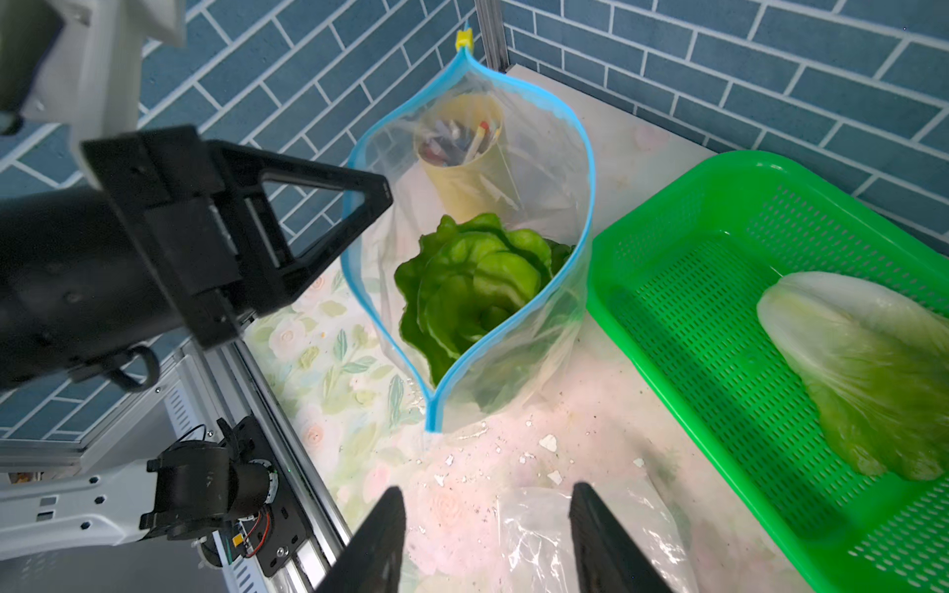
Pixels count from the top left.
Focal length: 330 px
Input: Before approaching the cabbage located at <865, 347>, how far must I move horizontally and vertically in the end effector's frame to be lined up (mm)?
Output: You'd move 342 millimeters to the right and 74 millimeters down.
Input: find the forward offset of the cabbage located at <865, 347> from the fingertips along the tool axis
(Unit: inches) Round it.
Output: 8 inches more.
